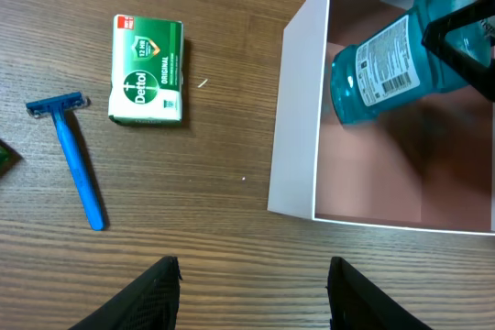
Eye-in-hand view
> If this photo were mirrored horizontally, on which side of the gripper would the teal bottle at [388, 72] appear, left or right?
left
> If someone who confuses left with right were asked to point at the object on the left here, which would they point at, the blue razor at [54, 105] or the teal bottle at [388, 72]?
the teal bottle
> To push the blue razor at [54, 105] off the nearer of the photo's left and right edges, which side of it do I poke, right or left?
right
